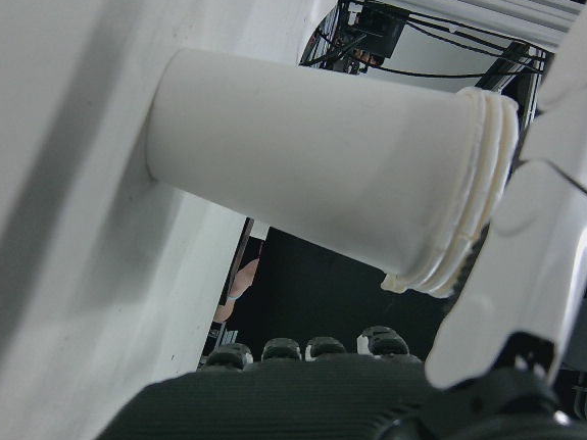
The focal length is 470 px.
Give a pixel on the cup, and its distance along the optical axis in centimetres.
(326, 188), 15.2cm
